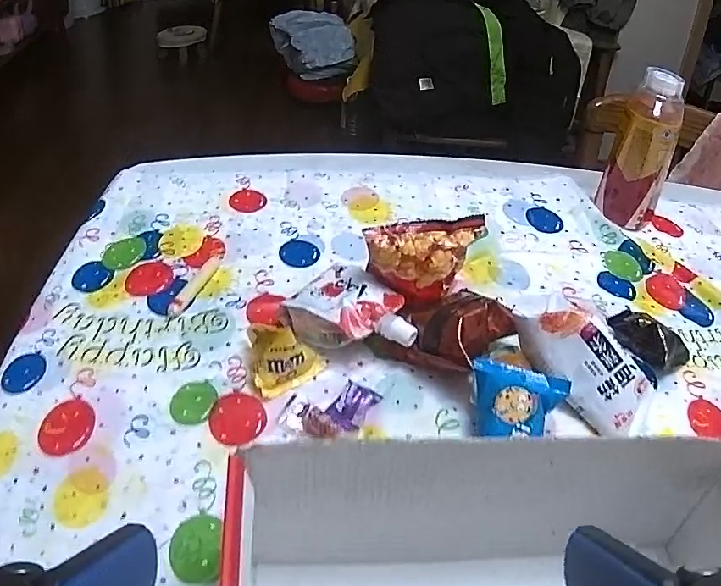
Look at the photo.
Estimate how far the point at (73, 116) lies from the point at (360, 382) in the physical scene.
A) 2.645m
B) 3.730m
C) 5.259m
A) 2.645m

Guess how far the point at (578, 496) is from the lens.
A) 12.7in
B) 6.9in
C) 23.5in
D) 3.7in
A) 12.7in

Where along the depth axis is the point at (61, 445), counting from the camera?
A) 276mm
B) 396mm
B) 396mm

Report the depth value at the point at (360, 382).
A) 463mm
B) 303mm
A) 463mm

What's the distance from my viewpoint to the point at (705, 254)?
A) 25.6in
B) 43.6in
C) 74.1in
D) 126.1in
A) 25.6in

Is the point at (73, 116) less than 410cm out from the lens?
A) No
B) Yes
B) Yes

